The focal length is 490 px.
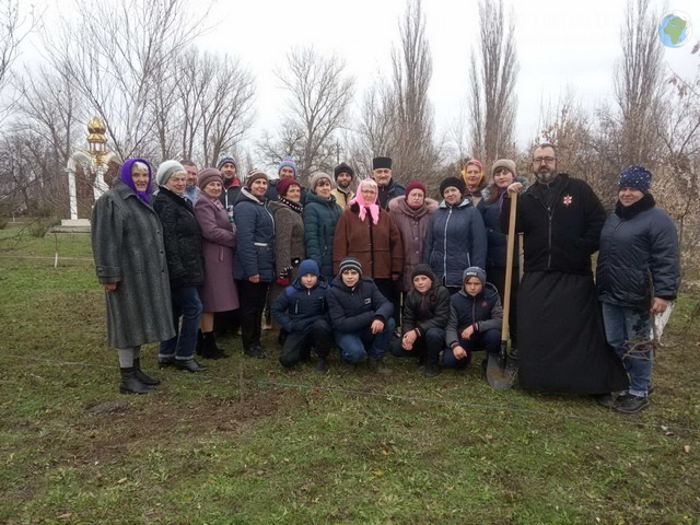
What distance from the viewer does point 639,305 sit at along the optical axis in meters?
3.87

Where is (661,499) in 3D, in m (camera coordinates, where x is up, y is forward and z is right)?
(-1.37, 2.84, 1.80)

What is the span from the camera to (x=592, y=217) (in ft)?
14.0

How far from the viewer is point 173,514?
8.66 feet

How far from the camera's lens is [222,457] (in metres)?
3.19

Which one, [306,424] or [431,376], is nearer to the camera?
[306,424]

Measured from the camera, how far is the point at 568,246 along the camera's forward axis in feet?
14.1

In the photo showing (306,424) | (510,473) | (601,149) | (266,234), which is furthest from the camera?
(601,149)

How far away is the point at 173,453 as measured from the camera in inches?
128

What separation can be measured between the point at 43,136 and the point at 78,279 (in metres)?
4.04

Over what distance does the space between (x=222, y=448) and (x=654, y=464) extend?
2860 mm

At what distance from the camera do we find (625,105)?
51.9ft

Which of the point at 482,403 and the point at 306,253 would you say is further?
the point at 306,253

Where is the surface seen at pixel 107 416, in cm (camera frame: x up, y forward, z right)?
(-122, 389, -192)

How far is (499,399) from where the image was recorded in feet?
14.0

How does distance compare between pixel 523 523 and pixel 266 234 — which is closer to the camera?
pixel 523 523

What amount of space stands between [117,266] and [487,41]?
818 inches

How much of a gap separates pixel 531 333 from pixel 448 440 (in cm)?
142

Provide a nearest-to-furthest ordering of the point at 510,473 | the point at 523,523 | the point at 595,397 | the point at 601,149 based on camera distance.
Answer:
the point at 523,523 → the point at 510,473 → the point at 595,397 → the point at 601,149

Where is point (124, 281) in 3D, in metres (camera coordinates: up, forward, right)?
(-0.16, 4.14, -1.90)

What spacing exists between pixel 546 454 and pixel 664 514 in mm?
732

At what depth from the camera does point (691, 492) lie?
291cm

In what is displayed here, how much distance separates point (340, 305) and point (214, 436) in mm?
1814
